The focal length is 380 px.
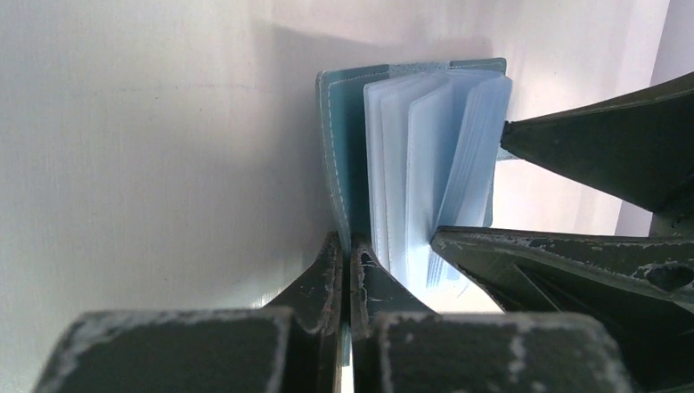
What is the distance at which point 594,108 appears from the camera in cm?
16.4

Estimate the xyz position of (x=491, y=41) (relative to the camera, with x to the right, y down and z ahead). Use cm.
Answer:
(8.2, -8.8, 21.4)

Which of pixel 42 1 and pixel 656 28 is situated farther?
pixel 656 28

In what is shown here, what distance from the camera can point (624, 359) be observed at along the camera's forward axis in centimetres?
11.7

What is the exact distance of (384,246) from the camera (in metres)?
0.13

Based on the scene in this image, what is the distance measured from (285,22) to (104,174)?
0.07 m

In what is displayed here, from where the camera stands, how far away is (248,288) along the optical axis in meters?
0.13

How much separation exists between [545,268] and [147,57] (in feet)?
0.43

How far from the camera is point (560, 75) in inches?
12.10

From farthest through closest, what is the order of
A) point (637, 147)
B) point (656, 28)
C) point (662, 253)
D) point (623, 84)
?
point (656, 28) → point (623, 84) → point (637, 147) → point (662, 253)

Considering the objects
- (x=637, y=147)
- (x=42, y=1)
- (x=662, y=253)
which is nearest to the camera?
(x=42, y=1)

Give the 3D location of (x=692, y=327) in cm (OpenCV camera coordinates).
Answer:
(9.8, 3.7, 10.6)

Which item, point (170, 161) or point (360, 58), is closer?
point (170, 161)

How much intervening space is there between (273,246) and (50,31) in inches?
3.27

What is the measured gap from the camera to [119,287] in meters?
0.10

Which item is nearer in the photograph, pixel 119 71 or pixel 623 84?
pixel 119 71

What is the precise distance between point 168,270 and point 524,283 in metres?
0.12

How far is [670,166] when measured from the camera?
16.0 cm

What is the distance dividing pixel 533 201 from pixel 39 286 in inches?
12.83

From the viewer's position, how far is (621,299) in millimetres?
111

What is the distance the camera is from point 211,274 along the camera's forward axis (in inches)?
4.68

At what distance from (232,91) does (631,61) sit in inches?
22.21

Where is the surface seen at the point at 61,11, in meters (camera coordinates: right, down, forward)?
(-0.061, -0.039, 0.081)
